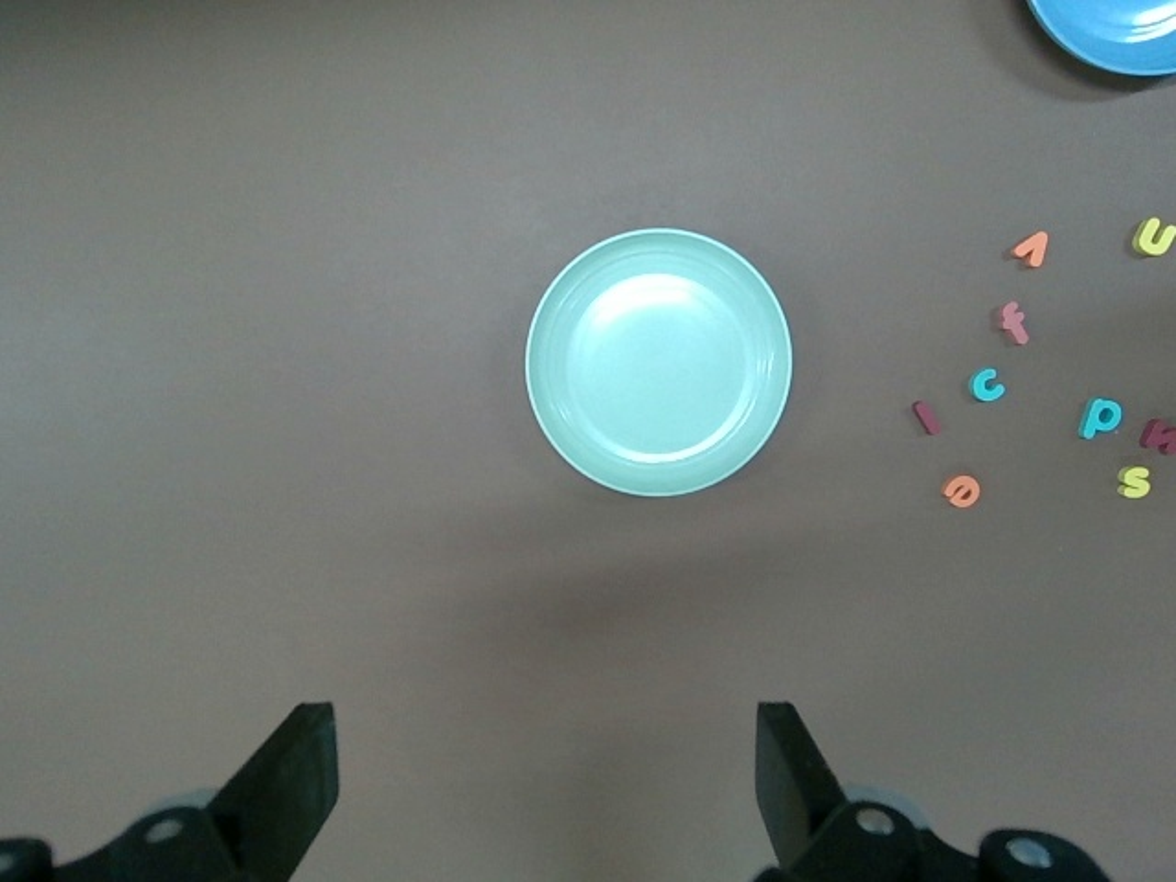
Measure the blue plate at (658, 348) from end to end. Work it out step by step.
Physical size: about 19.6 cm
Opposite edges: (658, 230), (658, 495)
Size in the image = 495 - 230 = 265 px
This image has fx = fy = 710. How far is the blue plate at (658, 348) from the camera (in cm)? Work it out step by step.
Distance from the camera = focal length * physical size / size in the image = 710 * 19.6 / 265 = 52.5 cm
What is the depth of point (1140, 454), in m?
0.553
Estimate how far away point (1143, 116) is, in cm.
51.5
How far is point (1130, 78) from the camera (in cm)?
51.2
